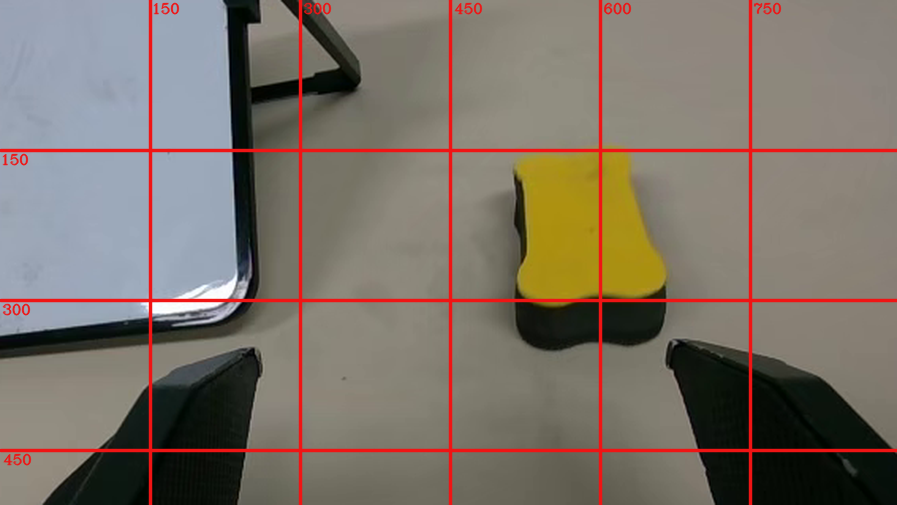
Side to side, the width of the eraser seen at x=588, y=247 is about three centimetres.
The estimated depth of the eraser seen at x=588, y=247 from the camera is sixteen centimetres.
